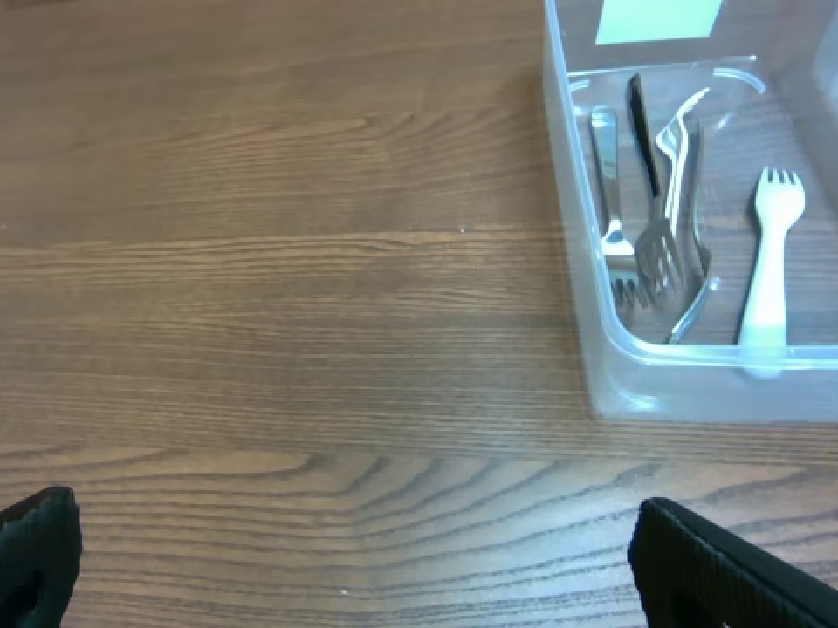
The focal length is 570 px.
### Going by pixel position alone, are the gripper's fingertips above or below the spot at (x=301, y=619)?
above

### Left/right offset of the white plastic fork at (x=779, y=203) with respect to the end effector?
right by 10.3 inches

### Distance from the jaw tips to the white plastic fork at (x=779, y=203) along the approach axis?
10.8 inches

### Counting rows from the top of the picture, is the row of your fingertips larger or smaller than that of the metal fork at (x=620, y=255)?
larger

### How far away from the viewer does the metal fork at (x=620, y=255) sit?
14.0 inches

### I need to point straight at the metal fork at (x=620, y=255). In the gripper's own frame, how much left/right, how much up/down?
right by 6.5 inches, then down by 2.0 inches

